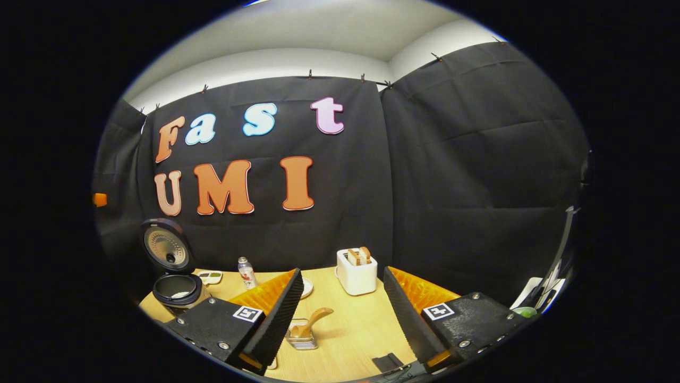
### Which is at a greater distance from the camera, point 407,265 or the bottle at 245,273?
point 407,265

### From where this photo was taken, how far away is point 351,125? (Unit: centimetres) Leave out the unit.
95

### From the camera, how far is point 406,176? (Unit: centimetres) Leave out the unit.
93

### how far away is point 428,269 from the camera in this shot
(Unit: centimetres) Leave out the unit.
75

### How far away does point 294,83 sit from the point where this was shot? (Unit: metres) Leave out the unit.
0.84

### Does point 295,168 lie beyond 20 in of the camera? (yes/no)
yes

